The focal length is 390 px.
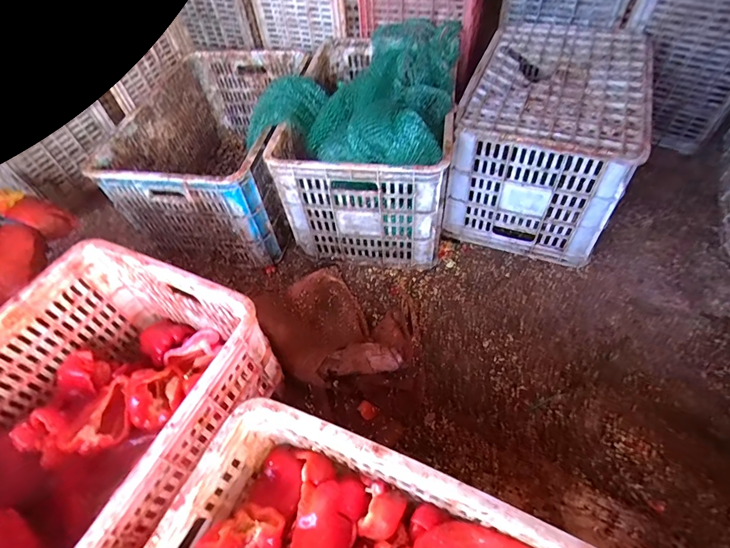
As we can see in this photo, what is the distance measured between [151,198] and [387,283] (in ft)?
1.746

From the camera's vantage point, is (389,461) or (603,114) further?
(603,114)

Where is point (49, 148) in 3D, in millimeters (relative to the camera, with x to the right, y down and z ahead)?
(-849, -337, 1061)

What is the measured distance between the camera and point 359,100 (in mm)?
891

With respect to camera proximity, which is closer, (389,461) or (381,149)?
(389,461)

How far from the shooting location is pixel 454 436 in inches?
26.90

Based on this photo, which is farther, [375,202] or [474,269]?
[474,269]

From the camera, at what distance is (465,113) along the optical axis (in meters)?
0.795

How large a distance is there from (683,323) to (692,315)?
3.2 centimetres

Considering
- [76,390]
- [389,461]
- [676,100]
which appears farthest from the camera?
[676,100]

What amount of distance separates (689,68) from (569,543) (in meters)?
1.127

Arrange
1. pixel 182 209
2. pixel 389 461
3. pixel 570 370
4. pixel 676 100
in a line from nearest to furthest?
1. pixel 389 461
2. pixel 570 370
3. pixel 182 209
4. pixel 676 100

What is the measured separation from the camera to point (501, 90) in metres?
0.867

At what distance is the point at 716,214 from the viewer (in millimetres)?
956

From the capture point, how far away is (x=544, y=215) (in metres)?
0.822

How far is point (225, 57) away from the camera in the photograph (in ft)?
3.608

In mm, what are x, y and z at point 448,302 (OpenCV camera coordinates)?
(182, 62, 859)

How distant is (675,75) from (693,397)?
782 millimetres

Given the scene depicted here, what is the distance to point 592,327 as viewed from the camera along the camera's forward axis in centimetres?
79.6

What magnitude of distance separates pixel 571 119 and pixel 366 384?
628mm

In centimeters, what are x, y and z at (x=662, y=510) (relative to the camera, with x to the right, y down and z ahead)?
(45.8, 36.4, 60.7)

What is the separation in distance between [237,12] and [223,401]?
3.657ft

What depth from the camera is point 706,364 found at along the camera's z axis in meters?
0.739
